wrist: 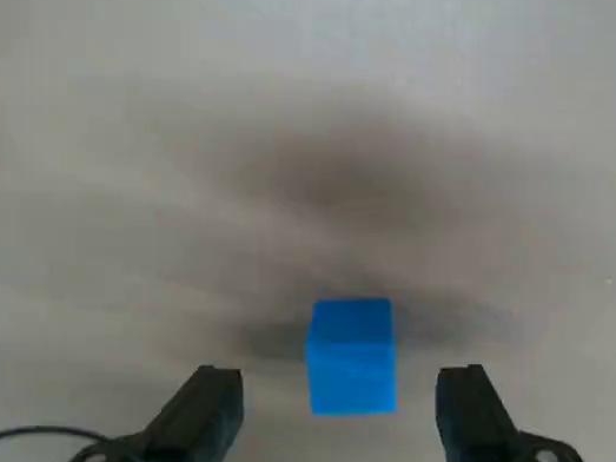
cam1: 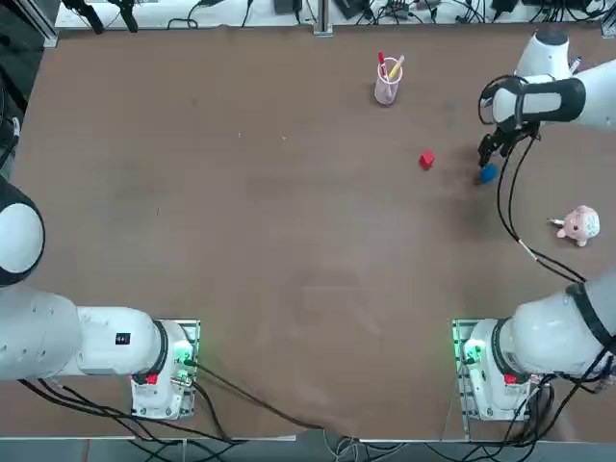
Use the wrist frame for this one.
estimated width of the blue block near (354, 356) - 1.4 inches
